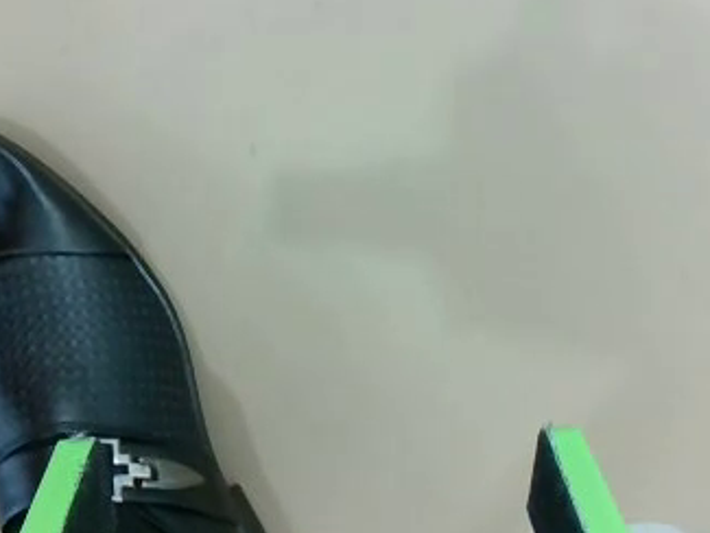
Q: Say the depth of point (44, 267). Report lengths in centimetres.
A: 29.4
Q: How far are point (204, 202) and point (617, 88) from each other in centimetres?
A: 17.6
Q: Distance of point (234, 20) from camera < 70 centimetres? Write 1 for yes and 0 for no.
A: 1
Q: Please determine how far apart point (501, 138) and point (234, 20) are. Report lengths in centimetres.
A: 11.8
